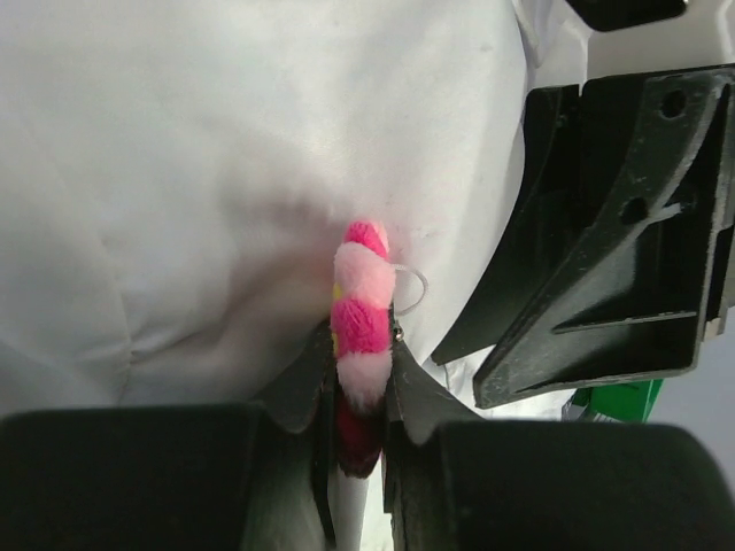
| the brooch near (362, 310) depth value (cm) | 9 |
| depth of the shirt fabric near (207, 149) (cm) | 10 |
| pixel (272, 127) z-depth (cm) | 12 |
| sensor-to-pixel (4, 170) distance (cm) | 8 |
